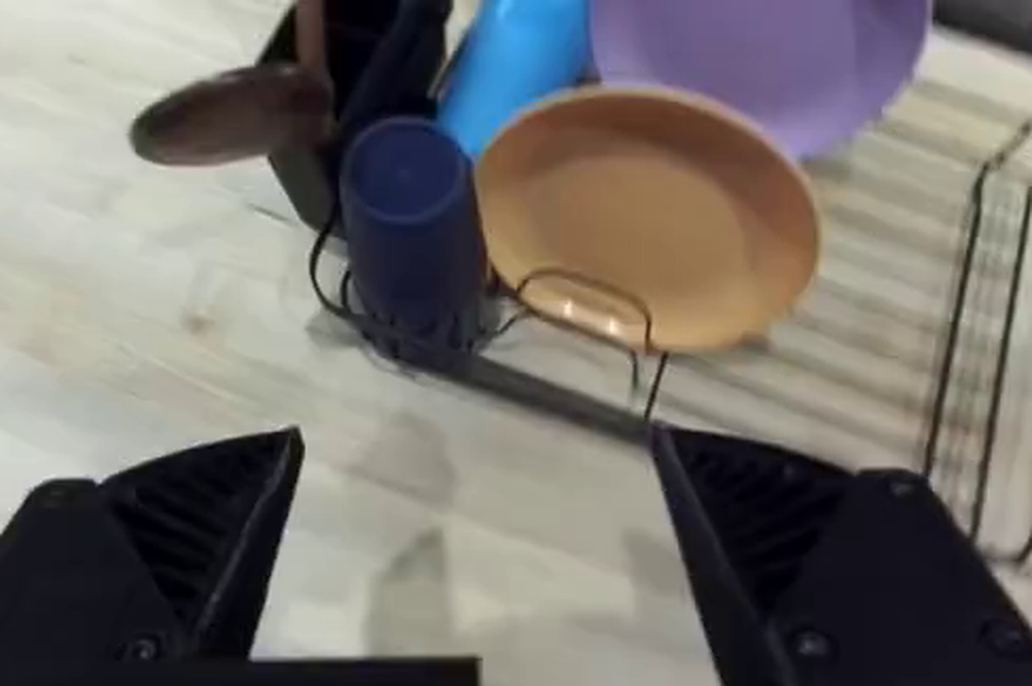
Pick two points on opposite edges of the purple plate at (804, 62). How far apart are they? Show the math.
Physical size ≈ 16.6 cm
Opposite edges: (602, 78), (910, 78)
Size in pixels = 910 - 602 = 308 px
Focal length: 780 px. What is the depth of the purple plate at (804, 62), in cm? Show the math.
Distance = focal length · physical size / size in pixels = 780 · 16.6 / 308 = 42.0 cm
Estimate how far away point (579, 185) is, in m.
0.398
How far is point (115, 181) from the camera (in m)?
0.491
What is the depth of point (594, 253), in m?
0.427
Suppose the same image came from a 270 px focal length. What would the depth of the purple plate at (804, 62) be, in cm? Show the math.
Distance = focal length · physical size / size in pixels = 270 · 16.6 / 308 = 14.6 cm
